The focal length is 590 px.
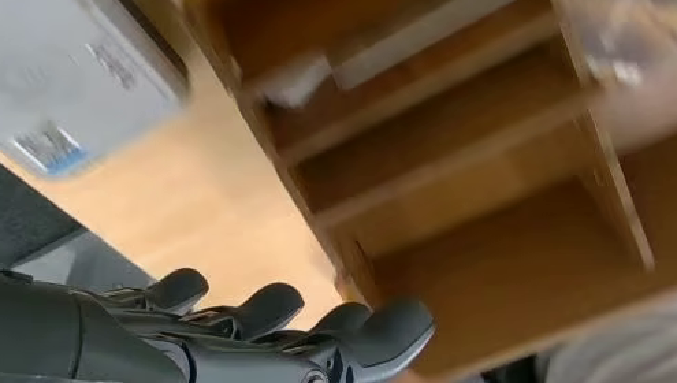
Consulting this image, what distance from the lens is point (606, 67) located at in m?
0.245

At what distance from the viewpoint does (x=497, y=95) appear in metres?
0.210

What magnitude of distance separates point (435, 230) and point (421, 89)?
3.83 inches

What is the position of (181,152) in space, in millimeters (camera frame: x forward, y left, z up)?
(310, 85, 21)

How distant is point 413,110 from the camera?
22.2 centimetres

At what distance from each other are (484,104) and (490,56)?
0.86 inches

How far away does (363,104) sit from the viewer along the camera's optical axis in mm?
198

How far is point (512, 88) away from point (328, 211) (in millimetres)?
75

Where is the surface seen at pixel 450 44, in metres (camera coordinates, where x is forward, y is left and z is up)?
(0.195, -0.035, 0.047)

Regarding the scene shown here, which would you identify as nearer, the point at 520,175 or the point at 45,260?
the point at 520,175

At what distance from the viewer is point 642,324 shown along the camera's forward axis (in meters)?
0.753

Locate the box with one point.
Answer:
(494, 162)

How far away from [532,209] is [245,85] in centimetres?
14.1

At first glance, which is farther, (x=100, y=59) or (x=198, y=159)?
(x=198, y=159)

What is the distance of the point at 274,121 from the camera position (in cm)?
20.9

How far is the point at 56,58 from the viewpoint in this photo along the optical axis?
0.713ft

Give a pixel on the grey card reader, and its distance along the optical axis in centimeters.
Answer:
[17, 67], 21.6 centimeters

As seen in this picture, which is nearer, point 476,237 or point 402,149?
point 402,149

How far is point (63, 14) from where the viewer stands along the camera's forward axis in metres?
0.206
